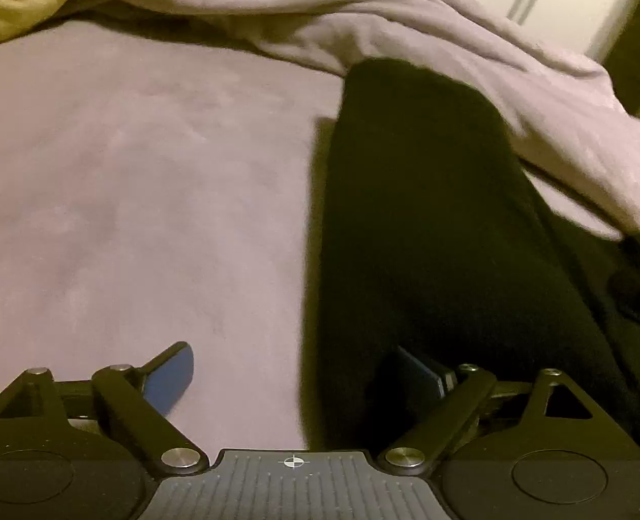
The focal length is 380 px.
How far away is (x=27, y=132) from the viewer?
0.669 ft

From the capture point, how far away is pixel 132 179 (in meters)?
0.213

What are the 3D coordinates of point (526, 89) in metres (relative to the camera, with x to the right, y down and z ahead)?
(0.278, -0.223, 0.414)

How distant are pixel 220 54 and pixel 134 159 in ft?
0.721

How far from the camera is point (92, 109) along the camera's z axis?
24.3 cm

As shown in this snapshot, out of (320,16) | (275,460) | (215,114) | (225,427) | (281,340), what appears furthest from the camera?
(320,16)

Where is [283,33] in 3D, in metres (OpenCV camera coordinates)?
(-0.039, -0.266, 0.390)

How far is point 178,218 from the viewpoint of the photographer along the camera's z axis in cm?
20.7

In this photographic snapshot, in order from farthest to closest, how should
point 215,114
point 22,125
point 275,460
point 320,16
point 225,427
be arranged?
point 320,16 → point 215,114 → point 22,125 → point 225,427 → point 275,460

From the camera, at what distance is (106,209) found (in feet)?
0.630

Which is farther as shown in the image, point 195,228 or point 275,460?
point 195,228

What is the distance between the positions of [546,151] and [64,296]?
51.8 centimetres

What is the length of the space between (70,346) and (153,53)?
32.9 cm

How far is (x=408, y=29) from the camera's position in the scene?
1.308ft

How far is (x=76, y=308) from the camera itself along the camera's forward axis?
15.1 cm

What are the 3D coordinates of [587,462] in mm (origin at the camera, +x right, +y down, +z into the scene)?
(52, 38, 51)

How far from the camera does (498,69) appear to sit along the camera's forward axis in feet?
1.378

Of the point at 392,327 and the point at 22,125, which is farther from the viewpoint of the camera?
the point at 22,125

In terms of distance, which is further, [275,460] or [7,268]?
[7,268]

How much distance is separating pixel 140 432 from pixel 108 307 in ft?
0.369

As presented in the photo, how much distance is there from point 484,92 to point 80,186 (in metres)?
0.425

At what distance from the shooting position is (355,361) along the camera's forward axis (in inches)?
6.01

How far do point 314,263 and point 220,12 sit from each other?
1.084 ft
